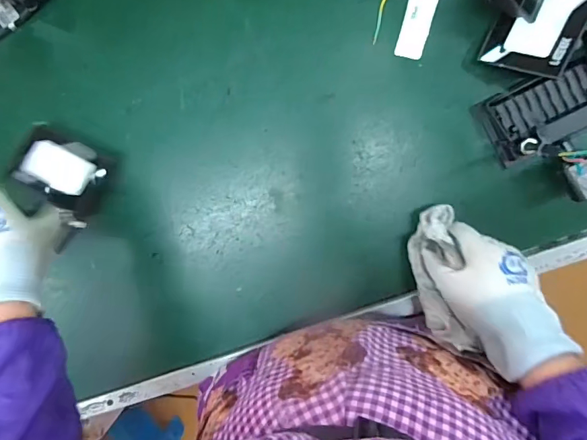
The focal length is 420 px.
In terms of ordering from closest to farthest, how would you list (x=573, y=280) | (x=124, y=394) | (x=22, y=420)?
1. (x=22, y=420)
2. (x=124, y=394)
3. (x=573, y=280)

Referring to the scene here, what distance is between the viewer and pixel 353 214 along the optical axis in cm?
48.7

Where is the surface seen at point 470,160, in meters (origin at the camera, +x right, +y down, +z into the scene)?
(0.187, -0.065, 0.470)

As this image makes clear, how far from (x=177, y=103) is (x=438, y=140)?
29.7cm

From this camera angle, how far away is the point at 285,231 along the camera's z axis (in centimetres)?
49.0

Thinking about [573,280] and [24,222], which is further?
[573,280]

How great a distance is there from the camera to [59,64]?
482mm

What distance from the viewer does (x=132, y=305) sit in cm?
51.6

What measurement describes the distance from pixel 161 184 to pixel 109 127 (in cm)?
9.2

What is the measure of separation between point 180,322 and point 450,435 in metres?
0.327

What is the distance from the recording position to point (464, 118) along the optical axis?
461mm

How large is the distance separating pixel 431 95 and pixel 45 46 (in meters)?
0.457

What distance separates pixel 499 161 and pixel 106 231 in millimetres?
457

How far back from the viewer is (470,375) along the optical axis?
39.3 centimetres

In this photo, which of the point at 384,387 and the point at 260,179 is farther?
the point at 260,179

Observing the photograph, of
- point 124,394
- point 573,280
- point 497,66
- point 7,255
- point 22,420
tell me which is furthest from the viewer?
point 573,280

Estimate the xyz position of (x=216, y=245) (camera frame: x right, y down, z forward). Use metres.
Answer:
(-0.094, 0.029, 0.497)

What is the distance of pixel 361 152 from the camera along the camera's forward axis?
18.70 inches

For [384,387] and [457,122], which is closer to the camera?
[384,387]

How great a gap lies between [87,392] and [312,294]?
1.038ft

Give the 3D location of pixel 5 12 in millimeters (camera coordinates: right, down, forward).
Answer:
(-348, -251, 469)

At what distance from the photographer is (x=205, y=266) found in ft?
1.641

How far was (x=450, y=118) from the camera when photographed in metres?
0.463
